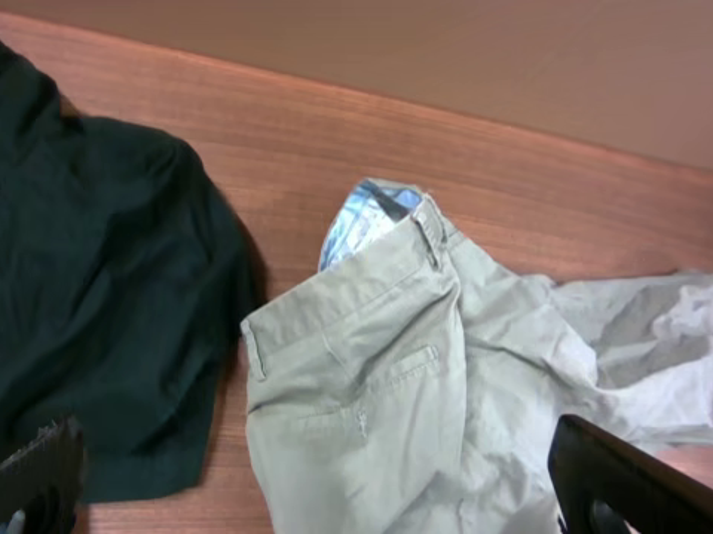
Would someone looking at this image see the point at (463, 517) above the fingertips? no
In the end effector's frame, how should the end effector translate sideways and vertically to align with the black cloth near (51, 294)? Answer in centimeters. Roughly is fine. 18 to the left, then 8 down
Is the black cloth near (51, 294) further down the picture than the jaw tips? no
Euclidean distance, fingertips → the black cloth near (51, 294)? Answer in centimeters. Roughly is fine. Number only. 28
